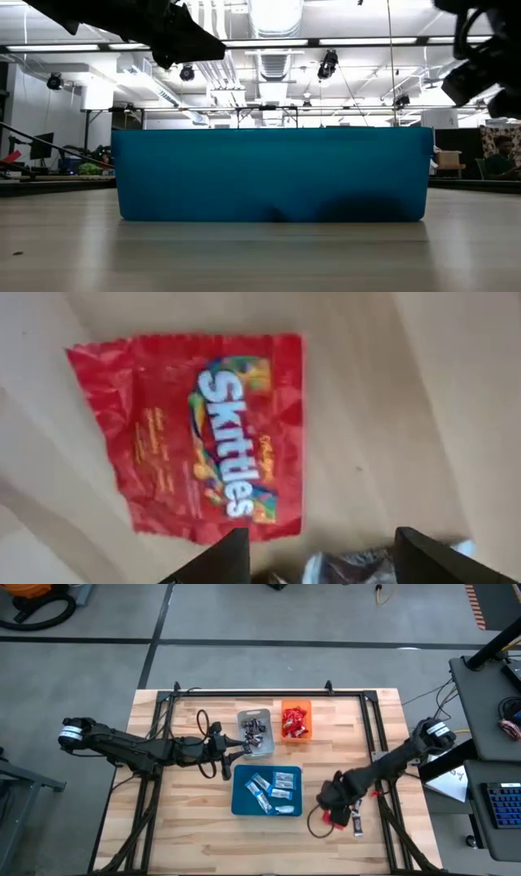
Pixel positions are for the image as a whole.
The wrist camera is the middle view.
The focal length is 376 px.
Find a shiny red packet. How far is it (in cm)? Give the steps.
Position in the image: (200, 435)
Edges: (106, 440), (302, 438)
Apparent size = sqrt((302 - 106)**2 + (440 - 438)**2) = 196 px
Real size ~ 7.4 cm
Depth = focal length * real size / apparent size = 376 * 7.4 / 196 = 14.2 cm
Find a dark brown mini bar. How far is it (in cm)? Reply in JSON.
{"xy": [331, 579], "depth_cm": 16.1}
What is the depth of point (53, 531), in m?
0.18
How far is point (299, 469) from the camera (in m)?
0.14
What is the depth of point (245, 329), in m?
0.13
